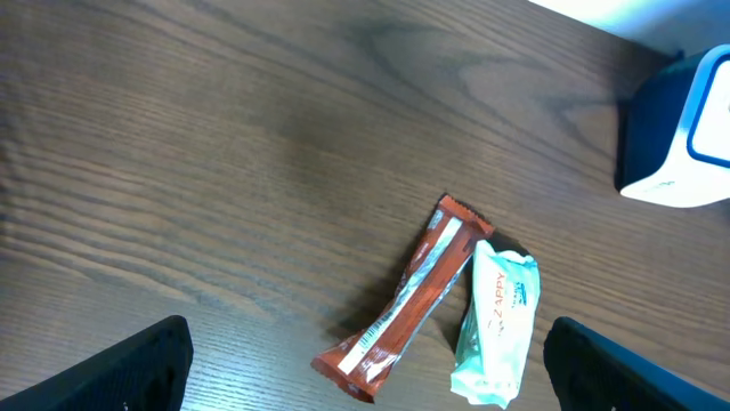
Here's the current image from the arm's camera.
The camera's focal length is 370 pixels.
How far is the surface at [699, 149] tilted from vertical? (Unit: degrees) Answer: 75
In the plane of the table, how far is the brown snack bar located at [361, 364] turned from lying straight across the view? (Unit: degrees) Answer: 48
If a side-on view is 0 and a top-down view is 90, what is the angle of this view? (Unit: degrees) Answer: 77
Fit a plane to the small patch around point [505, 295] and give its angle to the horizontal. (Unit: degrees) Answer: 10
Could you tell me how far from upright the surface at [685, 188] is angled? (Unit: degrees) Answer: 10
